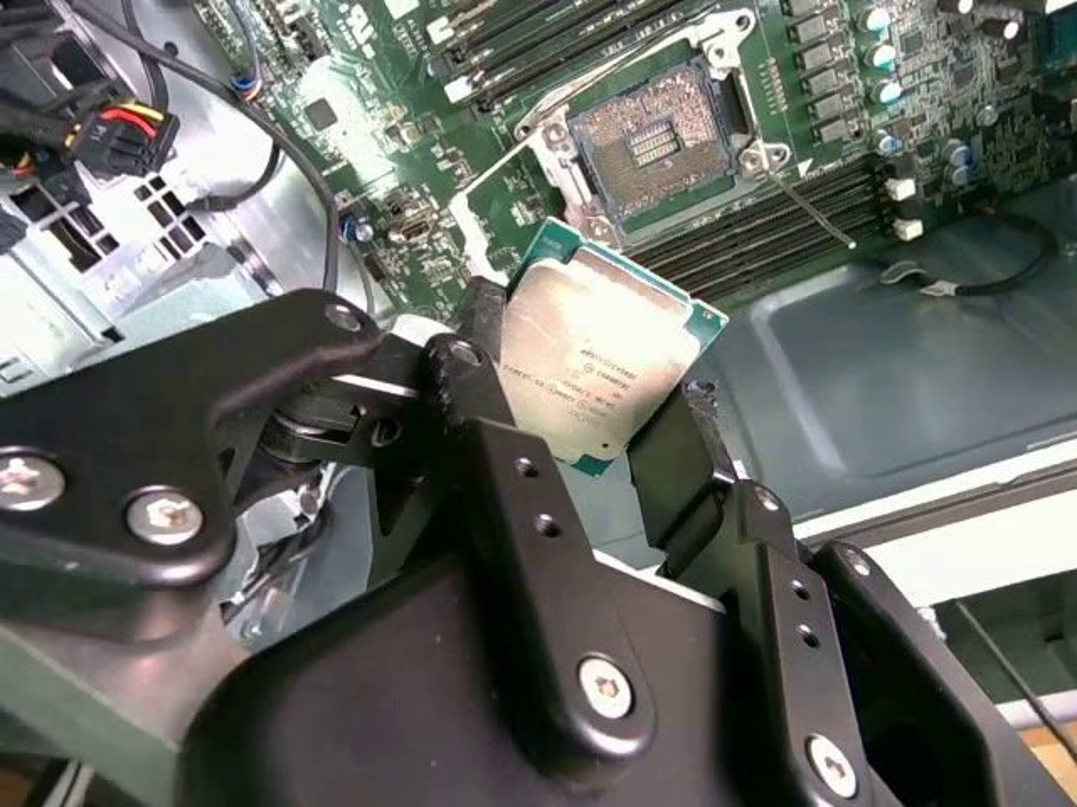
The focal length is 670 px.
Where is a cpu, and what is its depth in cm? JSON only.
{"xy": [596, 372], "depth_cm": 14.7}
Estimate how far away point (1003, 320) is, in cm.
24.7
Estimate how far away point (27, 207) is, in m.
0.230
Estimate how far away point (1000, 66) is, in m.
0.262
